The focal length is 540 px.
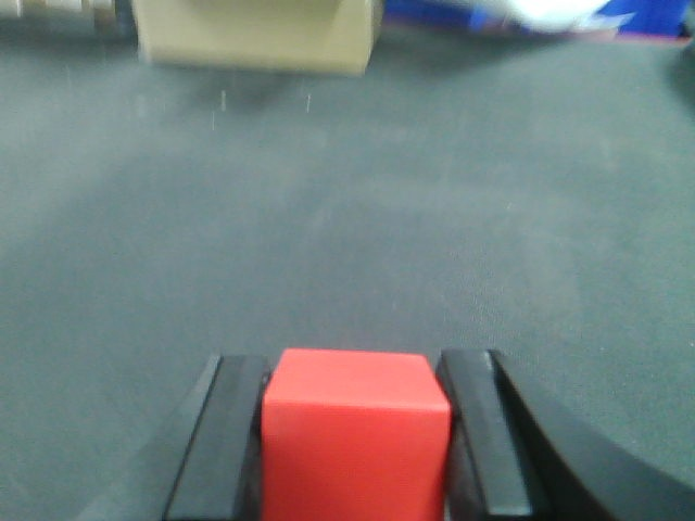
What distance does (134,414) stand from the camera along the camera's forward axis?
0.416 metres

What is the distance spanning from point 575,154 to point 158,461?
765 mm

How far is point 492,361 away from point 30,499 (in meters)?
0.382

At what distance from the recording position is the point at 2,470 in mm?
380

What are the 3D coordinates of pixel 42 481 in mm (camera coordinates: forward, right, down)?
(373, -210, 166)

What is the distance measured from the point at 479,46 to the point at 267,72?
0.443 meters

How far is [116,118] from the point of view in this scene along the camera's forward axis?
83.7cm

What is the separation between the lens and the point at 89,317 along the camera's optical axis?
1.635 feet

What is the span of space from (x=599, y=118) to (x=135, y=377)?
747 mm

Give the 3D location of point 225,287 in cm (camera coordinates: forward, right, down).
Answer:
(53.2, -12.0, 4.5)

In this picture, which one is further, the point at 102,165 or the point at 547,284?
the point at 102,165

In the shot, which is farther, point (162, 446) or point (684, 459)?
point (684, 459)

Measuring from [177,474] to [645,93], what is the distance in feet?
3.345

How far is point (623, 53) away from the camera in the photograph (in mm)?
1058

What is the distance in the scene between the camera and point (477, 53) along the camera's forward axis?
1.068 m

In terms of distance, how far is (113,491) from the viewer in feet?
0.250

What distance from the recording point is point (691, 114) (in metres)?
0.840

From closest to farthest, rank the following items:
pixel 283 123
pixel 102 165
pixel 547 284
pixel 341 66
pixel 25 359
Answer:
pixel 25 359
pixel 547 284
pixel 102 165
pixel 283 123
pixel 341 66

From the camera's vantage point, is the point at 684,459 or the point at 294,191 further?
the point at 294,191

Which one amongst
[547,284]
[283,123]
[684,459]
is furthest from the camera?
[283,123]

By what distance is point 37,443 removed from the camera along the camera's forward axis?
0.396 metres

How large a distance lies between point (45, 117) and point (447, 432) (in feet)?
3.018

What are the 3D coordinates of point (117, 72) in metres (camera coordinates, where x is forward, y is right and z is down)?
(0.998, -0.422, -0.315)
